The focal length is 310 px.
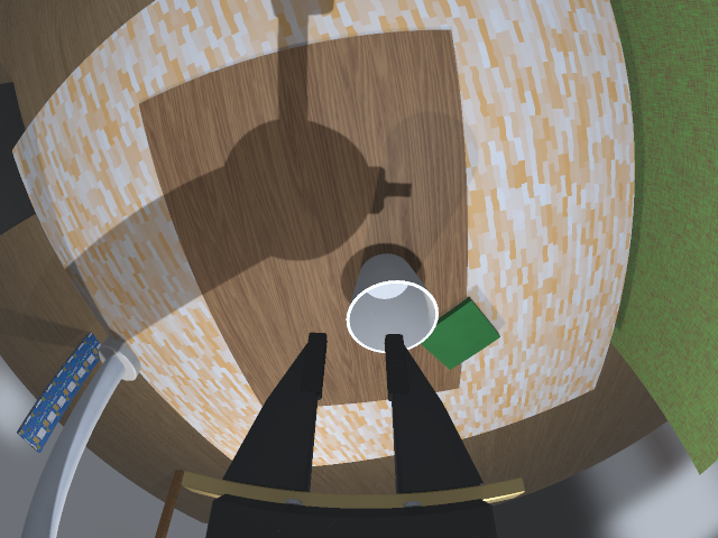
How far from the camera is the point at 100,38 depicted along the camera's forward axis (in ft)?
2.233

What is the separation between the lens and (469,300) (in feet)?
1.217

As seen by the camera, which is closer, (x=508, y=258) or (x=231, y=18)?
(x=231, y=18)

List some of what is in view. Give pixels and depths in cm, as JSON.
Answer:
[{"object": "cup", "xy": [390, 304], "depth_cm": 36.3}, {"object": "tile", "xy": [460, 334], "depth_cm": 39.6}]

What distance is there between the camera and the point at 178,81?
0.244 m

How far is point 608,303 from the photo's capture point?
0.397m

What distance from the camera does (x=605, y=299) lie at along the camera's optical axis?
39.3 cm

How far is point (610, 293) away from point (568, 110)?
0.307 metres

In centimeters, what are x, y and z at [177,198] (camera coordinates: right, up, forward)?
(-20.8, 8.0, 30.6)

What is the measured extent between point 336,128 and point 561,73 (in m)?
0.261

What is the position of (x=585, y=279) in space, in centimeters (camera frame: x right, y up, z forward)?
(33.4, -1.6, 37.2)

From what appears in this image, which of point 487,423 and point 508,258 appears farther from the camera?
point 487,423

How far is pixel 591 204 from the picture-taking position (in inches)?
12.44

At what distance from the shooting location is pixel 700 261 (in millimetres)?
276

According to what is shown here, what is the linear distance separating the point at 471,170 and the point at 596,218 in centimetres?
20.3

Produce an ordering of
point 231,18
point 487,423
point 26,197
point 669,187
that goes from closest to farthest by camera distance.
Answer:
point 231,18, point 669,187, point 487,423, point 26,197

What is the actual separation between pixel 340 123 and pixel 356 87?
3.9cm

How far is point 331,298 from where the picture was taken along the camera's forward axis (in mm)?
374
